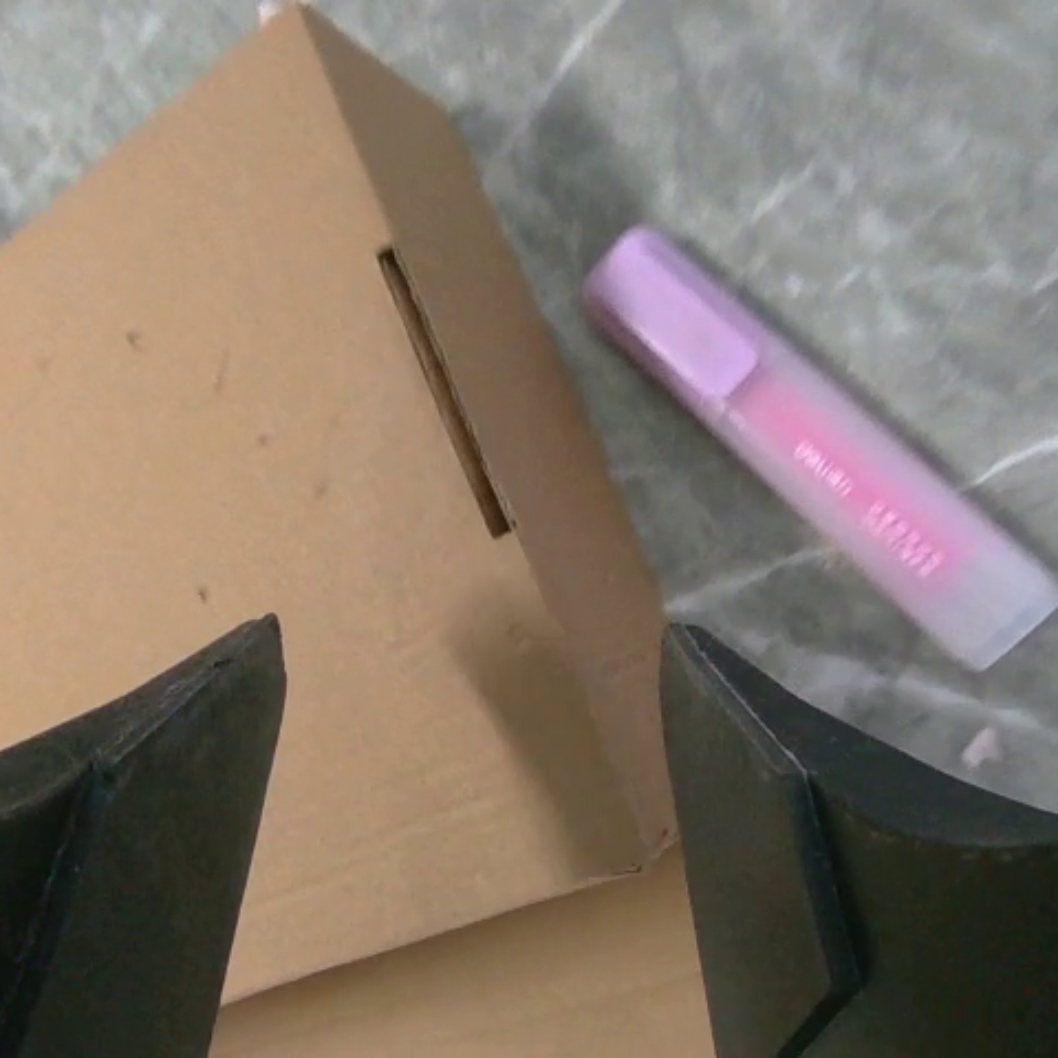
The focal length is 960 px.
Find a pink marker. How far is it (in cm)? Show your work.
Location: (922, 541)
Opposite edges: (607, 256), (1024, 636)
Span in pixels = sqrt((1024 - 607)**2 + (636 - 256)**2) = 564 px
Actual span ~ 11.4 cm
Depth = focal length * actual span / span in pixels = 960 * 11.4 / 564 = 19.4 cm
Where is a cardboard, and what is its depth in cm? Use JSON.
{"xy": [150, 450], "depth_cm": 20.5}
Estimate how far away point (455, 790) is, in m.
0.172
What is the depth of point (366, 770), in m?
0.180
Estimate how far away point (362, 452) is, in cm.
18.2
